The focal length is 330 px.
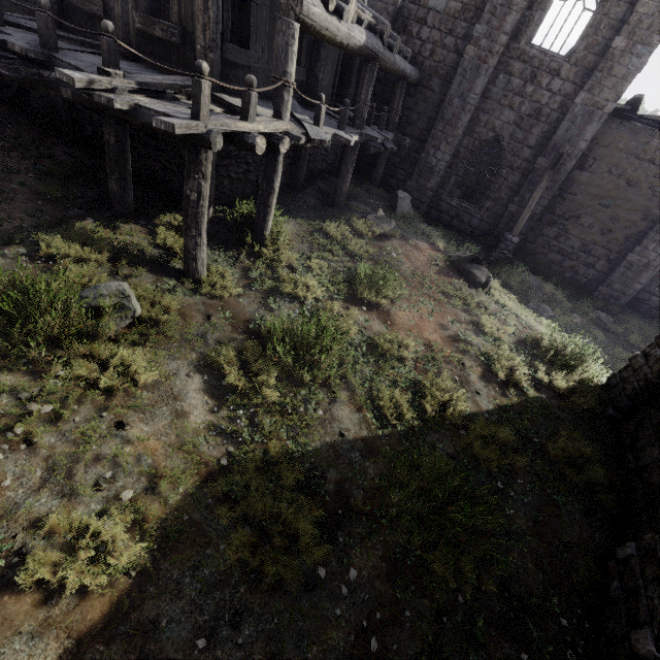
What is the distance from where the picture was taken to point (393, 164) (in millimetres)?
16547

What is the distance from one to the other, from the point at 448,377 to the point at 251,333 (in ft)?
13.6

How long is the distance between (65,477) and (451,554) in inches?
185

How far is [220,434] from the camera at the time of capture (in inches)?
187

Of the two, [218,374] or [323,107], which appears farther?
[323,107]

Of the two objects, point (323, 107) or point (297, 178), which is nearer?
point (323, 107)

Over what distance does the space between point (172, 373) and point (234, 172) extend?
708 centimetres

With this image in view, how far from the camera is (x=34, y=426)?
363 cm

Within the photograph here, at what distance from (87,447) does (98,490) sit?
49 centimetres

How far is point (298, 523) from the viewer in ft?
13.2

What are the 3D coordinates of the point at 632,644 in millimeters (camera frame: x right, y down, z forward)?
(3430, 3559, 3740)

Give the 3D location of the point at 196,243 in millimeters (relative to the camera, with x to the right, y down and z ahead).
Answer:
(-2635, -1699, 6512)

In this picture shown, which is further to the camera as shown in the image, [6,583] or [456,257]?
[456,257]

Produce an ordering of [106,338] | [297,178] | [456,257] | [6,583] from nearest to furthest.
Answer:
[6,583], [106,338], [456,257], [297,178]

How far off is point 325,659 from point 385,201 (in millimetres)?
14649

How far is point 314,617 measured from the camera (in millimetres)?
3607

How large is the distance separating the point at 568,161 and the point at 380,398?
46.6 ft

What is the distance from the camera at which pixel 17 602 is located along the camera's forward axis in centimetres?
268

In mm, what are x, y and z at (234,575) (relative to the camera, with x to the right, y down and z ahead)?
(-1029, 2652, 3559)

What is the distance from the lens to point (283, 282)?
7871mm

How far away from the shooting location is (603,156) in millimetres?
13258

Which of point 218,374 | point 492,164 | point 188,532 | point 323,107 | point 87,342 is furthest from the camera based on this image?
point 492,164

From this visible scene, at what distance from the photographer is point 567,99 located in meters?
13.0
